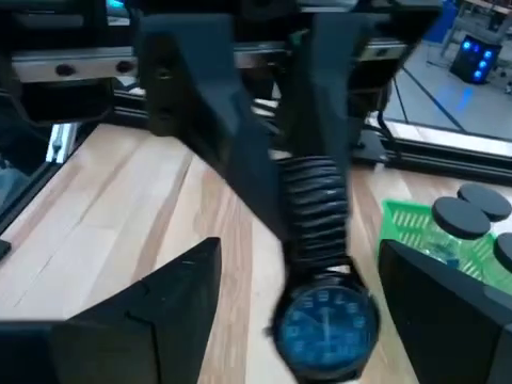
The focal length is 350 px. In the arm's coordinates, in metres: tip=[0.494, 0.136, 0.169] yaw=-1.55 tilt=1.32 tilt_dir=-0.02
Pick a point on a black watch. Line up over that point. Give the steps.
Black watch: at (325, 318)
Where the gripper would land: (301, 251)
Gap right in the image ≈ 0.010 m
Gap up in the image ≈ -0.014 m
Image right, in the arm's axes = (cos(yaw), sin(yaw)) = (cos(-1.55), sin(-1.55)) = (0.021, -1.000)
Image up, in the arm's axes = (-sin(yaw), cos(yaw)) = (1.000, 0.021)
Move = gap right · image right + gap up · image up = 0.010 · (0.021, -1.000) + (-0.014) · (1.000, 0.021) = (-0.014, -0.010) m
New position = tip + move = (0.494, 0.136) + (-0.014, -0.010) = (0.480, 0.126) m
Length of the move = √((-0.014)² + (-0.010)²) = 0.017 m
Lined up already (within 0.02 m)? 0.017 < 0.02, so yes
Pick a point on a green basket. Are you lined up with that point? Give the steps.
Green basket: at (406, 214)
Where the gripper would land: (301, 251)
Gap right in the image ≈ 0.161 m
Gap up in the image ≈ 0.211 m
Image right, in the arm's axes = (cos(yaw), sin(yaw)) = (cos(-1.55), sin(-1.55)) = (0.021, -1.000)
Image up, in the arm's axes = (-sin(yaw), cos(yaw)) = (1.000, 0.021)
Move = gap right · image right + gap up · image up = 0.161 · (0.021, -1.000) + 0.211 · (1.000, 0.021) = (0.214, -0.157) m
New position = tip + move = (0.494, 0.136) + (0.214, -0.157) = (0.708, -0.021) m
Length of the move = √(0.214² + (-0.157)²) = 0.265 m
Lined up (within 0.02 m)? 0.265 ≥ 0.02, so no
